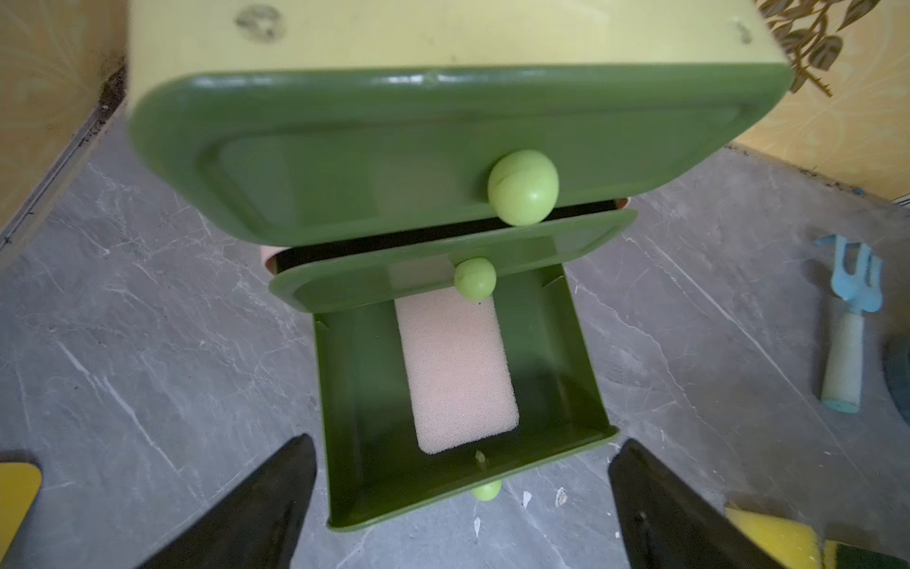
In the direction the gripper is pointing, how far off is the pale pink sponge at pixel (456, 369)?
roughly 10.5 cm
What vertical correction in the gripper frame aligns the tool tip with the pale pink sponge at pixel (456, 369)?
down 6.3 cm
